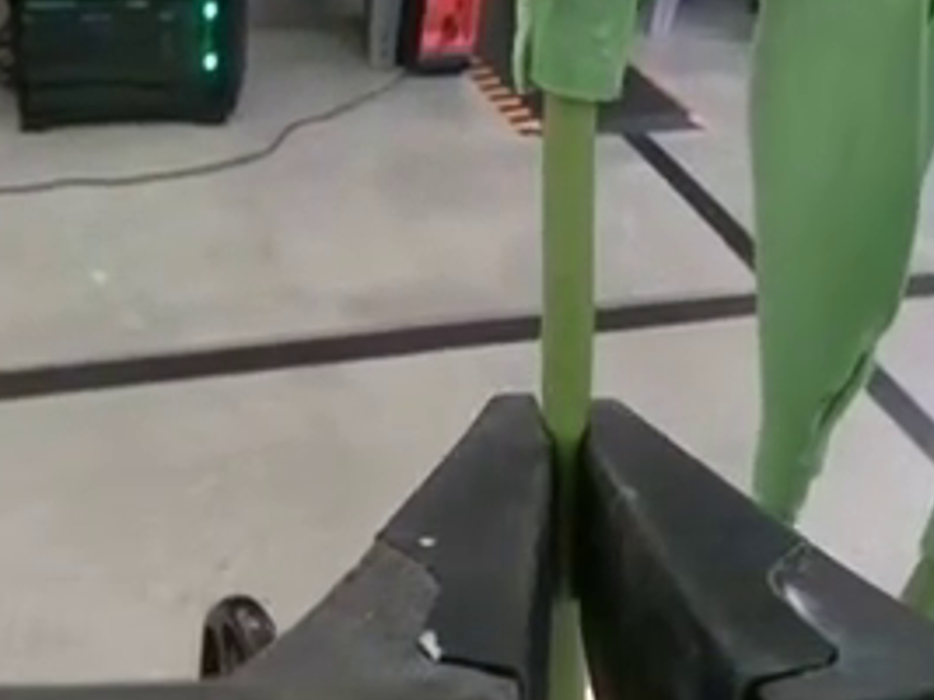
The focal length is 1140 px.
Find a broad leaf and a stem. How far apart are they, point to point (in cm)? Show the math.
Broad leaf: at (837, 85), depth ≈ 11.1 cm
Stem: at (571, 113), depth ≈ 9.8 cm
Gap across the image ≈ 2.8 cm
Depth gap = 11.1 - 9.8 = 1.3 cm
Straight-line distance = √(gap across the image² + depth gap²) = √(2.8² + 1.3²) = 3.1 cm
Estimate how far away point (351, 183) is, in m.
2.426
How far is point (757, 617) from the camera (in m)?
0.064
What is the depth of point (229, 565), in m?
1.485
